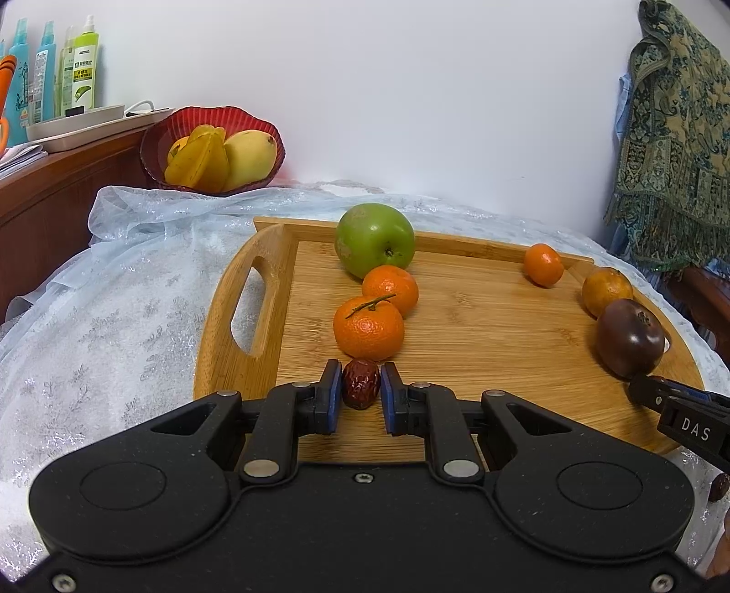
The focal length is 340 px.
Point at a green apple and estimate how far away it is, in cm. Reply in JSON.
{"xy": [373, 235], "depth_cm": 23.0}
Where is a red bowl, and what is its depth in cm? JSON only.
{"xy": [165, 132], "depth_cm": 41.2}
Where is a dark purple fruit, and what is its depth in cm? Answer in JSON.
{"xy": [361, 377], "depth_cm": 15.6}
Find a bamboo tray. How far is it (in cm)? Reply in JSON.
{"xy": [482, 328], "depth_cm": 23.2}
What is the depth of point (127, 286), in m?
0.229
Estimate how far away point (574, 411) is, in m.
0.172
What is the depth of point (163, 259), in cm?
26.6
